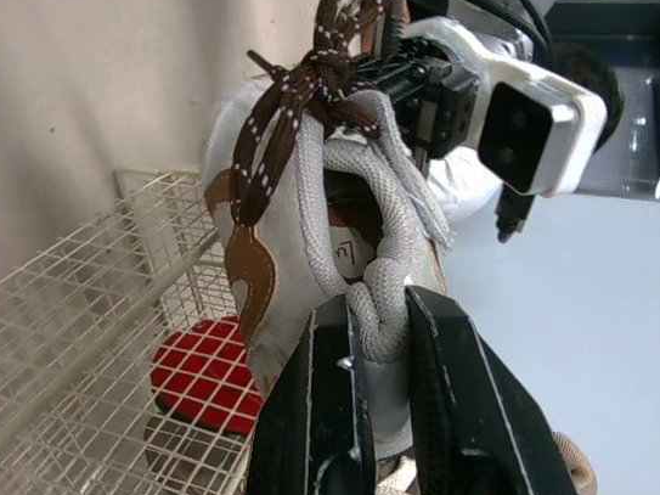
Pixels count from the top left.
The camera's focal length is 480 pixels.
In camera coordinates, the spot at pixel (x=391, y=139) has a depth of 0.117 m.
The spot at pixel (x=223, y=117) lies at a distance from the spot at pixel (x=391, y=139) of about 0.057 m.
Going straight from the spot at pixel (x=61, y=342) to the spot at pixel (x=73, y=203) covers 0.075 m.
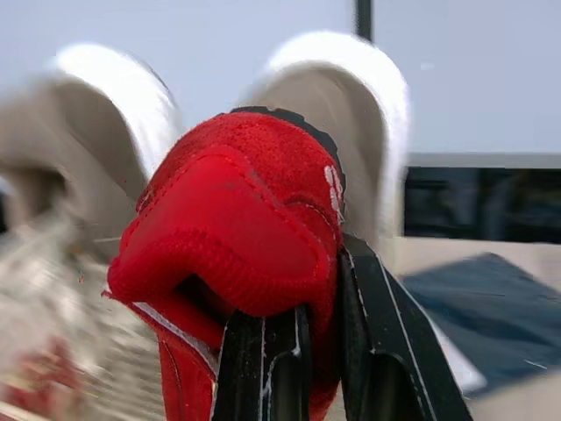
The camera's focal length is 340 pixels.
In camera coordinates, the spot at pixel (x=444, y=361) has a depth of 0.058 m.
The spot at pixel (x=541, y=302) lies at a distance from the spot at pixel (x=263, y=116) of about 0.435 m.
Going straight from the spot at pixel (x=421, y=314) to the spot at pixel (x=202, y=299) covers 0.043 m.
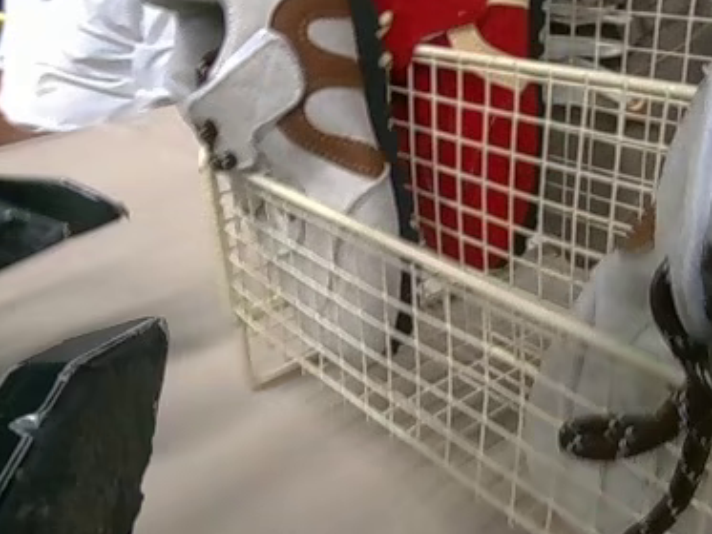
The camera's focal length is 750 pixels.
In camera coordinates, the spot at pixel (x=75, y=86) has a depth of 0.954 m.
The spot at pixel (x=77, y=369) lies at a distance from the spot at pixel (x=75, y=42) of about 0.965 m.
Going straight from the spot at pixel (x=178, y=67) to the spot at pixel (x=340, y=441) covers 0.149 m.
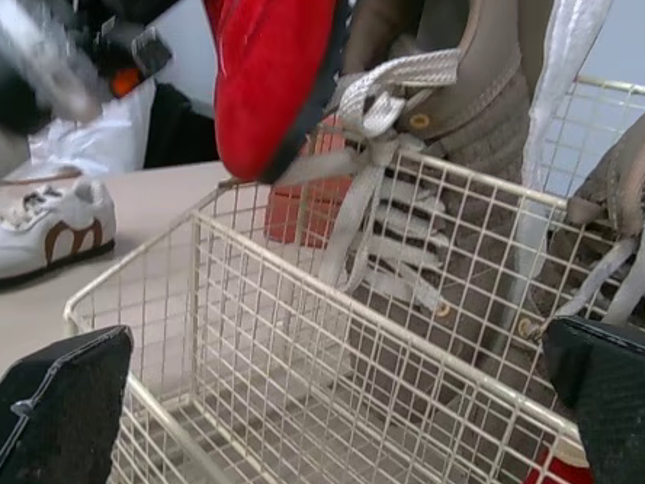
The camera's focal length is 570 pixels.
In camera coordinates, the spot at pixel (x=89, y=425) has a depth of 0.077 m.
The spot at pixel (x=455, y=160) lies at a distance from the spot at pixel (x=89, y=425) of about 0.197 m.
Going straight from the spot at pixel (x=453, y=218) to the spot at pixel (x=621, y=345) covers 0.167 m.
